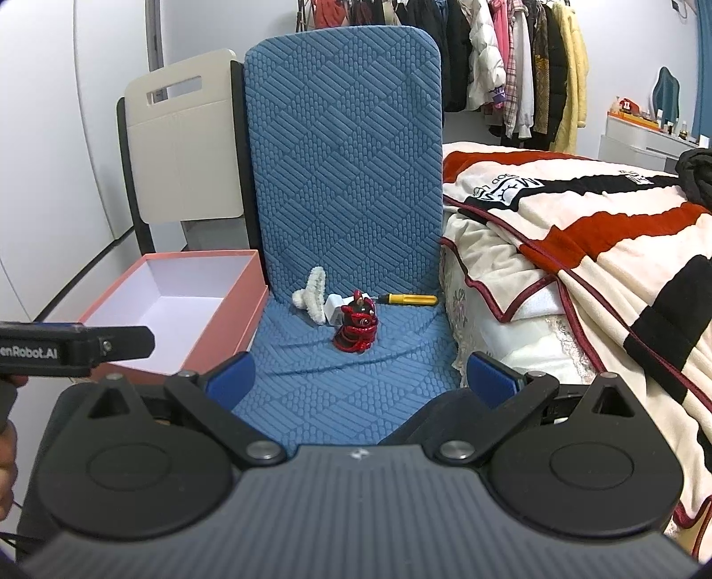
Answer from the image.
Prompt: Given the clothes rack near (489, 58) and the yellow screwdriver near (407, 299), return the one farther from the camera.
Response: The clothes rack.

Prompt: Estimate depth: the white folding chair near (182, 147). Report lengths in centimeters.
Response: Around 52.7 centimeters.

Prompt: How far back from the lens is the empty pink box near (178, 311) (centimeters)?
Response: Around 65.1 centimeters.

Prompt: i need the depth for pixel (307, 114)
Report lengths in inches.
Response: Around 20.1 inches.

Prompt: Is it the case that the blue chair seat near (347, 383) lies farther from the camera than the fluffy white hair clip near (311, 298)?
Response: No.

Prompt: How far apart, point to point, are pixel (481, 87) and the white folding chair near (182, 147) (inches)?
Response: Around 57.4 inches.

